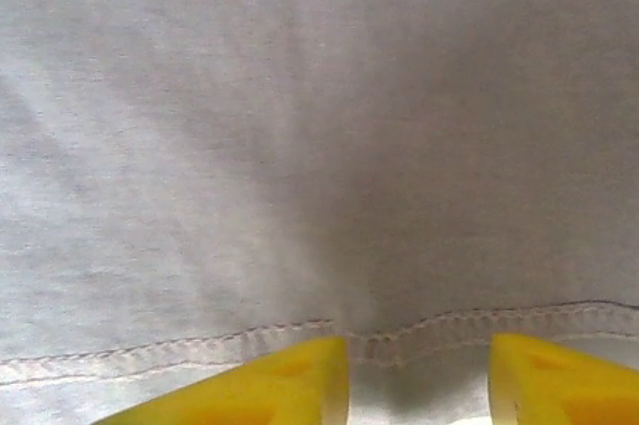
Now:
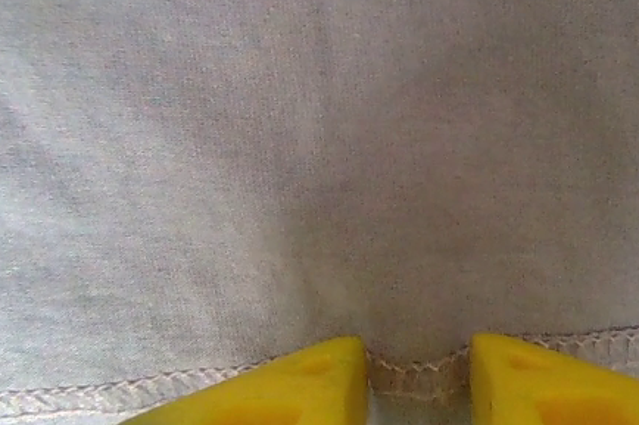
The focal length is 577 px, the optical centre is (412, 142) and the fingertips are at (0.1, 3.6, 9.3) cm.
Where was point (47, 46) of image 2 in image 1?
[60, 54]
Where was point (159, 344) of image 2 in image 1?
[152, 316]
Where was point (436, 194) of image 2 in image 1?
[395, 183]
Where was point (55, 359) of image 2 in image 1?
[60, 329]
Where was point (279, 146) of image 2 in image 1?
[256, 139]
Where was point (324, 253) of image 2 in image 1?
[298, 234]
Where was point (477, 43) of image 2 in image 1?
[428, 54]
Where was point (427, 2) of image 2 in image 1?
[382, 18]
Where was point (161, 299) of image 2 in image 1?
[155, 276]
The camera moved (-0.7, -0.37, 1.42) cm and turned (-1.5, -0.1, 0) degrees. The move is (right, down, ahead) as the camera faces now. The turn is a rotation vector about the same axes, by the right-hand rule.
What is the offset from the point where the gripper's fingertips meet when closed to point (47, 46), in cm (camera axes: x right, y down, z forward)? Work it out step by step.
Same point in image 1: (60, 54)
Lens distortion: small, but there's too little parallax to triangulate reliably
Depth ≈ 8.2 cm
Right of the camera = (x - centre x) · depth / focal length = (47 - 412) · 8.2 / 577 = -5.2 cm
Down from the camera = (y - centre y) · depth / focal length = (46 - 142) · 8.2 / 577 = -1.4 cm
From the fingertips = (right, down, depth) - fingertips = (-5.2, -1.4, 8.2) - (0.1, 3.6, 9.3) = (-5.3, -5.0, -1.1) cm
Between the fingers? no
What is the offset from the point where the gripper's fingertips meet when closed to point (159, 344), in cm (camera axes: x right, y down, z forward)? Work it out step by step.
Same point in image 1: (152, 316)
Lens distortion: small
With the camera's turn undone = (152, 316) rotated by (1.5, 0.1, 0) degrees = (155, 300)
Disparity in y = 300 - 344 = -44 px
Pixels from centre = 300 - 142 = 158 px
Depth = (focal length · move down - pixels from centre · move ahead) / disparity = (577 · (-0.37) - 158 · 1.42) / (-44) = (-213.49 - 224.36) / (-44) = -437.85 / (-44) = 10.0 cm
Right of the camera = (x - centre x) · depth / focal length = (159 - 412) · 10.0 / 577 = -4.4 cm
Down from the camera = (y - centre y) · depth / focal length = (344 - 142) · 10.0 / 577 = 3.5 cm
From the fingertips = (right, down, depth) - fingertips = (-4.4, 3.5, 10.0) - (0.1, 3.6, 9.3) = (-4.5, -0.1, 0.7) cm
Between the fingers? maybe
